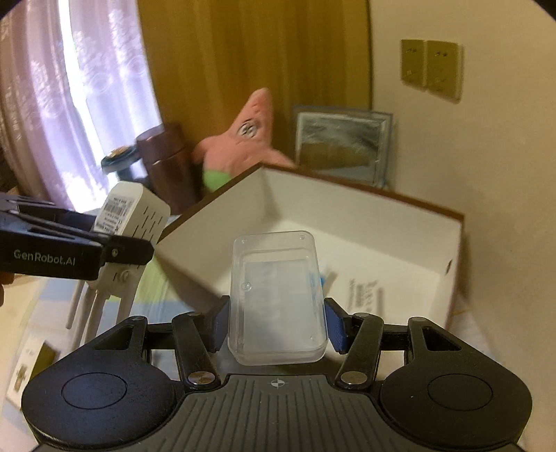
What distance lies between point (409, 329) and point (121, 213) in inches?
7.48

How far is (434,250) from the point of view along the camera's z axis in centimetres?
33.0

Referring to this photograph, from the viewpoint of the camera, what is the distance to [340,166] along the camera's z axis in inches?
21.01

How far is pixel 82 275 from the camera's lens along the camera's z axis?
0.342 feet

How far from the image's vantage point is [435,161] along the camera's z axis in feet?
1.174

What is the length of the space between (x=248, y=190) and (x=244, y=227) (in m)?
0.067

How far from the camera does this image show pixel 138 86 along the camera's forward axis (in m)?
1.113

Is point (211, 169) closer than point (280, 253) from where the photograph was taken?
No

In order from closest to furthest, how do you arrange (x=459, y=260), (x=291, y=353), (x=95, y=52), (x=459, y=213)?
(x=291, y=353) < (x=459, y=260) < (x=459, y=213) < (x=95, y=52)

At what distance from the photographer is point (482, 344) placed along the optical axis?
25.1 centimetres

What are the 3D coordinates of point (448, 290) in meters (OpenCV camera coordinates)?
(0.188, 0.055, 0.235)

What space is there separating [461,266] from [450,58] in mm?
308

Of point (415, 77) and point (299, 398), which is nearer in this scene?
point (299, 398)

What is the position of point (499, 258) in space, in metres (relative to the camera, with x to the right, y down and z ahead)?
(0.283, 0.023, 0.239)

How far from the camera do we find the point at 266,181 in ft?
1.502

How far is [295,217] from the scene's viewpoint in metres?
0.476

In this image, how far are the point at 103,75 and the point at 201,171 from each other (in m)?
1.217

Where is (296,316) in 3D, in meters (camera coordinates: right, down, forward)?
(0.010, 0.038, 0.126)

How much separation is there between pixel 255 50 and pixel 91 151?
1.398 m

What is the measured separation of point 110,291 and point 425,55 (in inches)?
19.59

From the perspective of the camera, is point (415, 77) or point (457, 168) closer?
point (457, 168)

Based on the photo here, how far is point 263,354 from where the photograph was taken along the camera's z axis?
11.6cm

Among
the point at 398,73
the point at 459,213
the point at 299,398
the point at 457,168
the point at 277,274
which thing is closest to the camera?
the point at 299,398
